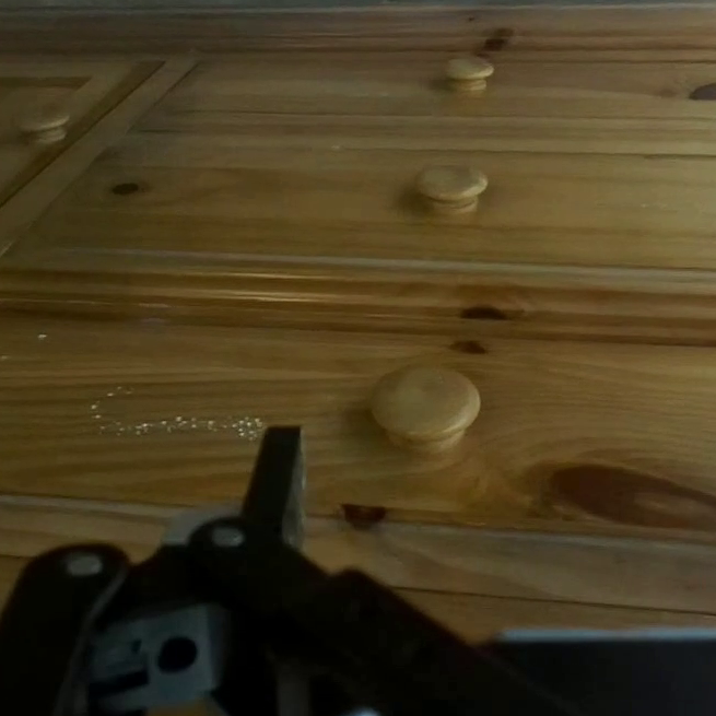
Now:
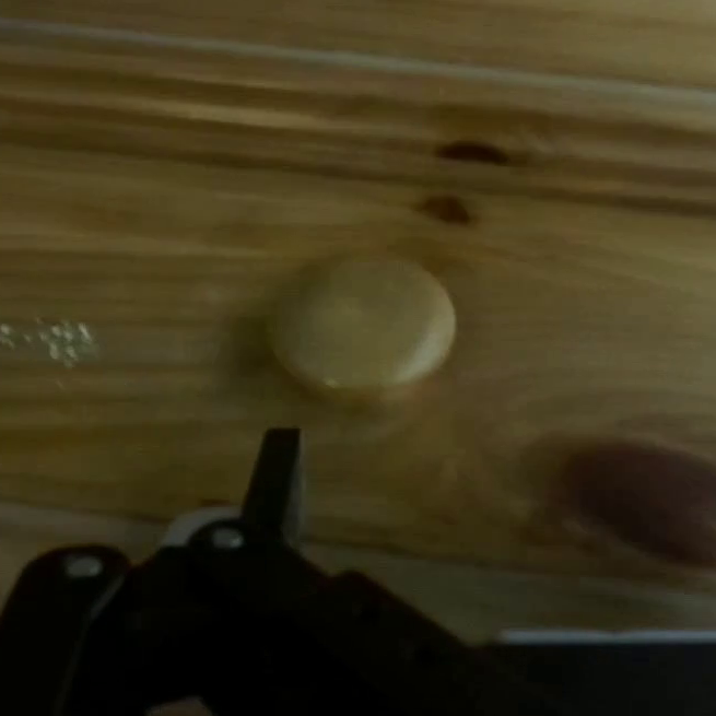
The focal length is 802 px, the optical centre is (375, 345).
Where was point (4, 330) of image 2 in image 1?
[210, 423]
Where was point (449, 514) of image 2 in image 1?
[486, 504]
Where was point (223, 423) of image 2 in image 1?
[348, 464]
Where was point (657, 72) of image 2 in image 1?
[599, 260]
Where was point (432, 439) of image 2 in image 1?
[472, 467]
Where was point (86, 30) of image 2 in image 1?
[229, 254]
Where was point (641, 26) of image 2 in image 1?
[587, 233]
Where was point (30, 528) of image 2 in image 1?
hidden
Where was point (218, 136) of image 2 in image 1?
[322, 311]
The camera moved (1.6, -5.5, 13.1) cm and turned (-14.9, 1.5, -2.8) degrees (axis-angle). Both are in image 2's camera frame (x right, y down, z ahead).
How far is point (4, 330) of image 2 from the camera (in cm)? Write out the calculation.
Same point in image 1: (210, 423)
Lens distortion: small
With the camera's turn undone = (210, 423) rotated by (14.9, -1.5, 2.8) degrees = (188, 204)
Disparity in x = 188 - 4 = 184 px
Pixels from centre = 188 - 375 = -187 px
Depth = (focal length * move right - pixels from centre * move ahead) / disparity = (802 * 1.6 - (-187) * 13.1) / 184 = (1283.2 - (-2449.7)) / 184 = 3732.9 / 184 = 20.3 cm
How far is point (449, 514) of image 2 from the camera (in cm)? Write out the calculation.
Same point in image 1: (486, 504)
Lens distortion: small
With the camera's turn undone = (486, 504) rotated by (14.9, -1.5, 2.8) degrees = (460, 298)
Disparity in y = 298 - 514 = -216 px
Pixels from centre = 298 - 345 = -47 px
Depth = (focal length * move down - pixels from centre * move ahead) / disparity = (802 * (-5.5) - (-47) * 13.1) / (-216) = (-4411 - (-615.7)) / (-216) = -3795.3 / (-216) = 17.6 cm
